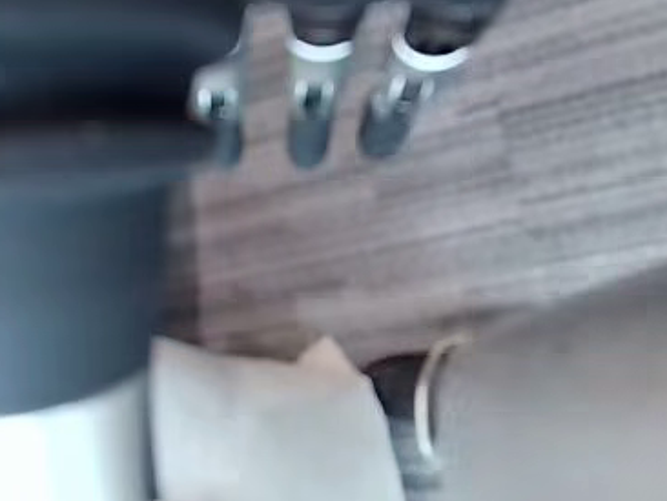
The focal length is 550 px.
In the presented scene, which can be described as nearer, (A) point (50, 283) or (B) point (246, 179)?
(A) point (50, 283)

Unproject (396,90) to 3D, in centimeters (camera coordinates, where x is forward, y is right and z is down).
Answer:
(12.6, 1.3, -3.5)

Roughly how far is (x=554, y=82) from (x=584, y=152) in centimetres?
7.7

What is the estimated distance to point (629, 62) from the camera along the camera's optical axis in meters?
0.58

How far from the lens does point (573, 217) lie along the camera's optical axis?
548 millimetres

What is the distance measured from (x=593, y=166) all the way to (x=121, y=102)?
1.825 ft

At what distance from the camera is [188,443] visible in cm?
29.5

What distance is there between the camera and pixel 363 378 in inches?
21.15

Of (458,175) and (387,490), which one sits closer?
(387,490)

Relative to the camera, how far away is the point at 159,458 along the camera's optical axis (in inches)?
10.89

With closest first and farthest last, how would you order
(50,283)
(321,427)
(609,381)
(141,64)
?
(141,64), (50,283), (609,381), (321,427)

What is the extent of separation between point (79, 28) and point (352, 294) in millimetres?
522

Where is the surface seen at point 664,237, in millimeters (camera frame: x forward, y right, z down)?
(530, 276, -9)

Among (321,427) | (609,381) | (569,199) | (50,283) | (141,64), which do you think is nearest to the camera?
(141,64)

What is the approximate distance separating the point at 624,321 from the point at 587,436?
3.0 centimetres

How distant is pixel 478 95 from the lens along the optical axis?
59.8cm

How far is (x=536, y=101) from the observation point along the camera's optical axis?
0.58 m

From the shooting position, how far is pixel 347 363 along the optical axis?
546 millimetres

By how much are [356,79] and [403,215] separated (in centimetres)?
17.0

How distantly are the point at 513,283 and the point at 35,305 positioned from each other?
0.51m

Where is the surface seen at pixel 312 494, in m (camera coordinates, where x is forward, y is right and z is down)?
(0.365, -0.014, 0.166)

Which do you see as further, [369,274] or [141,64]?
[369,274]

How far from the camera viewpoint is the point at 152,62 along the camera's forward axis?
6.0 centimetres
